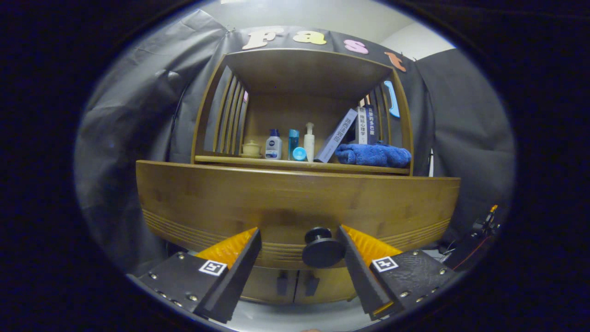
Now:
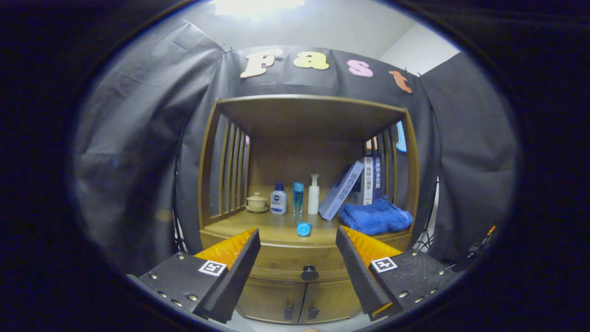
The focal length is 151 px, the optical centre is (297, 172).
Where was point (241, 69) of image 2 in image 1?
[243, 43]
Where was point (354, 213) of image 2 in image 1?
[351, 145]
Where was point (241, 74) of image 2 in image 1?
[243, 47]
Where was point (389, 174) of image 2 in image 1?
[382, 126]
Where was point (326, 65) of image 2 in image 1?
[324, 41]
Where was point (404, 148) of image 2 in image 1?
[396, 113]
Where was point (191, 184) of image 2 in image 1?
[188, 139]
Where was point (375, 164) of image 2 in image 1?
[368, 113]
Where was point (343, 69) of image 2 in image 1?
[340, 45]
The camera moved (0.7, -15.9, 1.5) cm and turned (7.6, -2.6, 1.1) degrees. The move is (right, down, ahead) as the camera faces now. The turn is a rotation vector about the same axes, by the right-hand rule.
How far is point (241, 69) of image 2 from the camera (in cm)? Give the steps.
In image 1: (243, 43)
Lens distortion: too large to triangulate
Depth by eye: about 73.7 cm
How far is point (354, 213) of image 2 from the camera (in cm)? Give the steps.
In image 1: (351, 145)
Lens distortion: too large to triangulate
Depth by eye: about 36.0 cm
